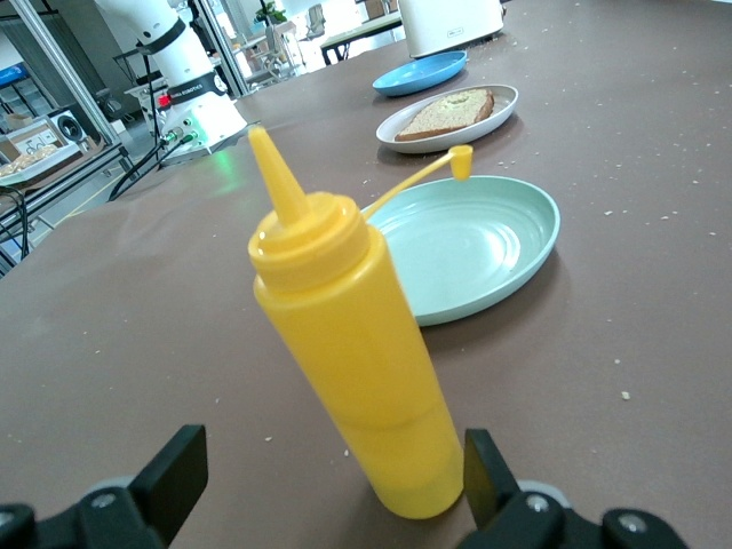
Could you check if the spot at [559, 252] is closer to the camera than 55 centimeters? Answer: Yes
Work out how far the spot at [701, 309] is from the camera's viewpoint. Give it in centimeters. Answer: 24.9 centimeters
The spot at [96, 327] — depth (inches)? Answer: 18.8 inches
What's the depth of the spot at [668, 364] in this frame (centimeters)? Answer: 22.8 centimeters
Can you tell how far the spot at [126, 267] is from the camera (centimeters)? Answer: 59.6 centimeters
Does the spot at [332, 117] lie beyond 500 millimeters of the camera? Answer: Yes
